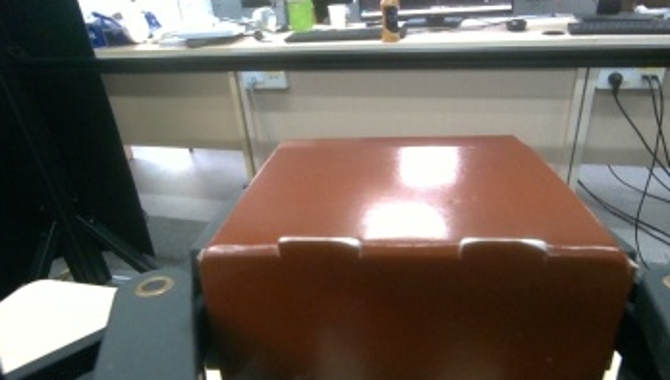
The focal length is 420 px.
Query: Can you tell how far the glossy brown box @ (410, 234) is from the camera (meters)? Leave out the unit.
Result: 0.069
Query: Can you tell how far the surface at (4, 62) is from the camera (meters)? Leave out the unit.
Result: 1.120
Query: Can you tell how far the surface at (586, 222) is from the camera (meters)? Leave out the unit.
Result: 0.070
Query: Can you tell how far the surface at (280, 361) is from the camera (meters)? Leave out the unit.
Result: 0.076
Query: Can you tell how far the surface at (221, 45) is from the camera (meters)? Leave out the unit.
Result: 1.510
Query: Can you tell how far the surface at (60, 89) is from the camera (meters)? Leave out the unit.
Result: 1.158
